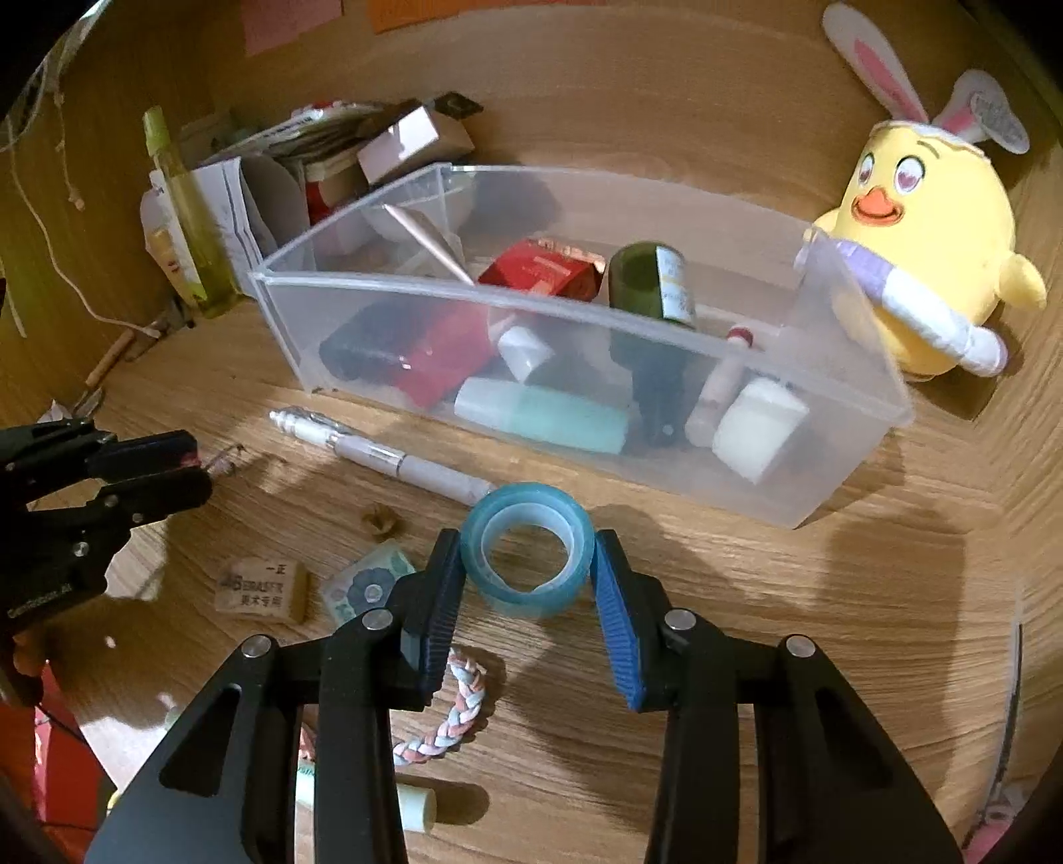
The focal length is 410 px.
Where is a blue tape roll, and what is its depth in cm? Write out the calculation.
Location: (515, 505)
Edges: (527, 483), (527, 617)
Size in pixels = 617 - 483 = 134 px
True size: about 4.0 cm
Distance from the camera = focal length * true size / size in pixels = 410 * 4.0 / 134 = 12.2 cm
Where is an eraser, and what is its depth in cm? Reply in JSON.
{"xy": [256, 586], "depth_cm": 12.2}
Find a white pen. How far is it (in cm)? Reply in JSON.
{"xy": [311, 427], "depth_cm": 17.5}
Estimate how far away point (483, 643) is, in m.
0.121
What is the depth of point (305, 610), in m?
0.128
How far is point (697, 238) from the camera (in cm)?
20.7
